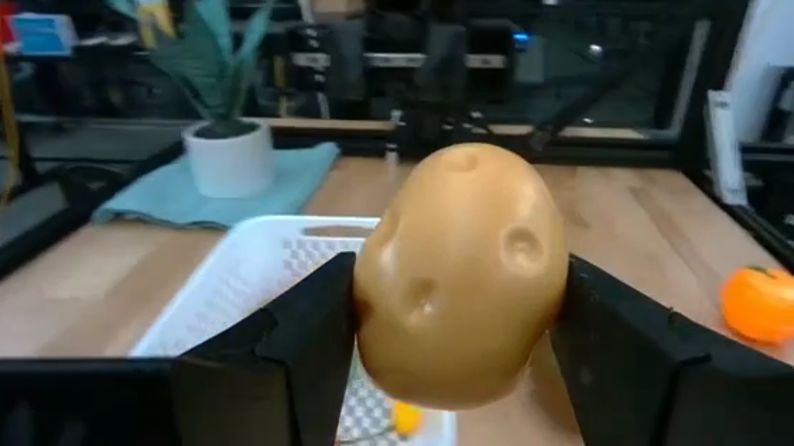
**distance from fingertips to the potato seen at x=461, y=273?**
Approximately 0.029 meters

